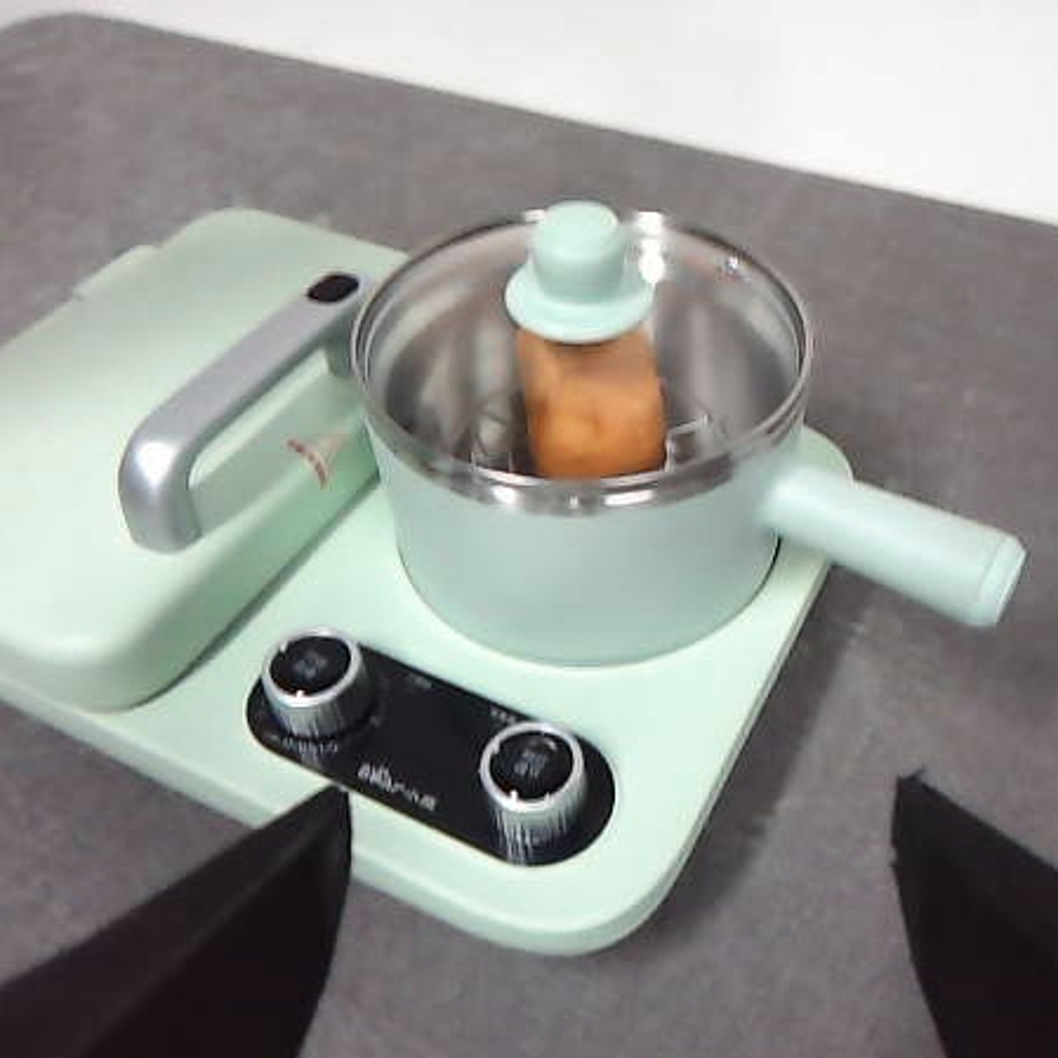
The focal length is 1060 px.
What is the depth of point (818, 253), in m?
0.664
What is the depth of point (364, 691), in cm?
35.9
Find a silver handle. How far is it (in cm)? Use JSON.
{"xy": [243, 373], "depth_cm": 38.2}
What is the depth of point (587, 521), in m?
0.325
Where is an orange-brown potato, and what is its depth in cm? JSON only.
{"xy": [590, 406], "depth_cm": 35.9}
